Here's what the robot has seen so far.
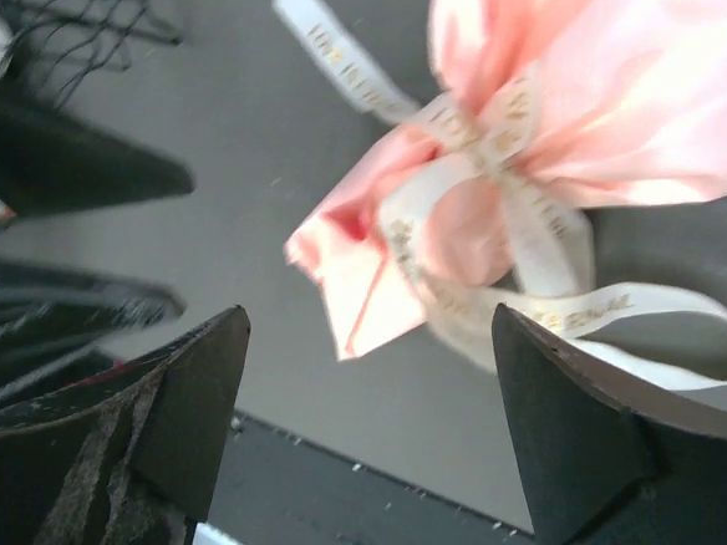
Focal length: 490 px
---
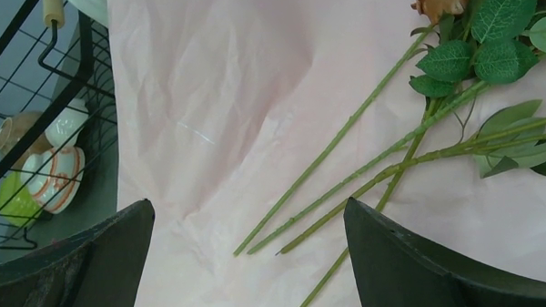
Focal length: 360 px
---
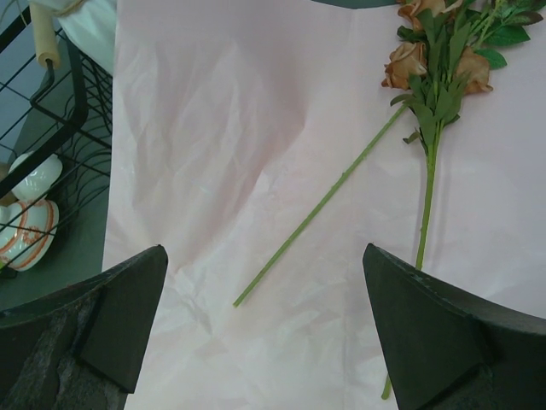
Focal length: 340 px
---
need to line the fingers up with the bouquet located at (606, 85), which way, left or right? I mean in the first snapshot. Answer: right
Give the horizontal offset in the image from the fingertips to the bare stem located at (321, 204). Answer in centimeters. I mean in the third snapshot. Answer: right 5.7 cm
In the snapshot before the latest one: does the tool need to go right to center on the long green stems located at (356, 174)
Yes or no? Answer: yes
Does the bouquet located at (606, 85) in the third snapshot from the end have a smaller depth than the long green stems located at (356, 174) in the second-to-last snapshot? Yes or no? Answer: yes
